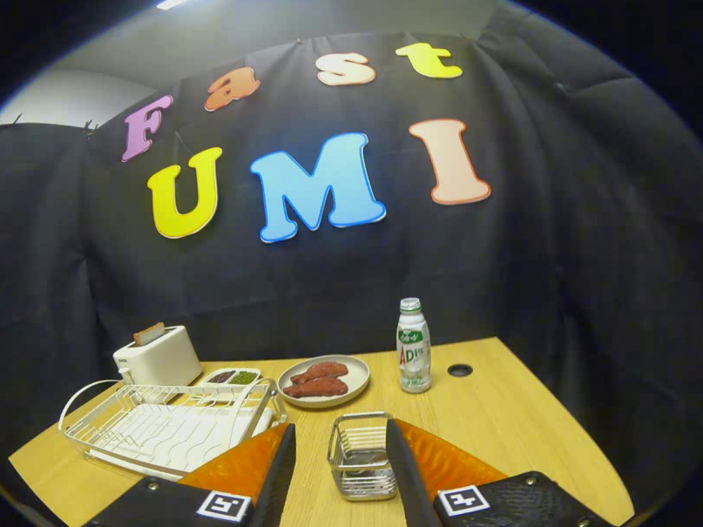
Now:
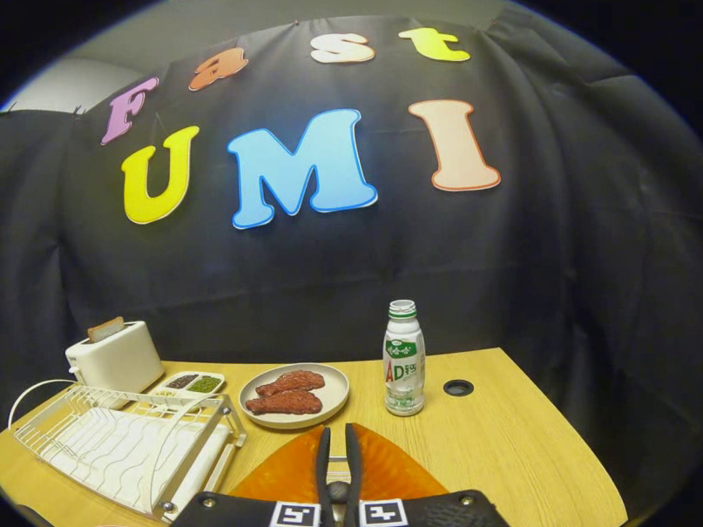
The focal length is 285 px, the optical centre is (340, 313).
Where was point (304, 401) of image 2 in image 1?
[333, 385]
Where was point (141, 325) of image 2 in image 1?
[181, 329]
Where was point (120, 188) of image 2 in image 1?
[148, 204]
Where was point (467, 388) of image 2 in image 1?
[467, 370]
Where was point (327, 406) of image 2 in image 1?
[352, 388]
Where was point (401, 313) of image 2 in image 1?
[409, 308]
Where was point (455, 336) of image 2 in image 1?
[456, 328]
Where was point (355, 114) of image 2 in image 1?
[363, 138]
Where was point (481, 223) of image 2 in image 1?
[475, 230]
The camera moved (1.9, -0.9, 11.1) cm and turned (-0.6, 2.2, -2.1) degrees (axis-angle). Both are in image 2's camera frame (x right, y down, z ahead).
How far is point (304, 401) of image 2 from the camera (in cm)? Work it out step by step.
Same point in image 1: (333, 385)
Lens distortion: too large to triangulate
Depth ~ 46.5 cm
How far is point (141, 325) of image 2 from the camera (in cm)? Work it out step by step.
Same point in image 1: (181, 329)
Lens distortion: too large to triangulate
Depth ~ 58.1 cm
